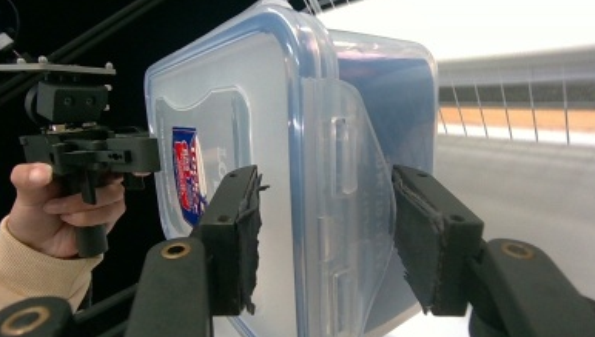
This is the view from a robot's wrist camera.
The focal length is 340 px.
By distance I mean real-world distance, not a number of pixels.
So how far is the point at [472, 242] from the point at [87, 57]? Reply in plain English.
A string stretched from the point at [472, 242] to the point at [87, 57] would measure 120.6 cm.
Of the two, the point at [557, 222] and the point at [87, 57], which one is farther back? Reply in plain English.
Of the pair the point at [557, 222] and the point at [87, 57], the one farther out is the point at [87, 57].
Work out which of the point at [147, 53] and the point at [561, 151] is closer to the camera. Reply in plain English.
From the camera's viewpoint, the closer of the point at [147, 53] and the point at [561, 151] is the point at [561, 151].
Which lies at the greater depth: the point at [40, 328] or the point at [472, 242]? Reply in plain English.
As for the point at [40, 328] and the point at [472, 242], the farther away is the point at [472, 242].
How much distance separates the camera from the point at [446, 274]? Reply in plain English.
The range from the camera to the point at [446, 274] is 7.2 cm.
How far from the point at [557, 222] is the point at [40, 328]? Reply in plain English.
The 3D distance between the point at [40, 328] and the point at [557, 222] comes to 33.9 cm.
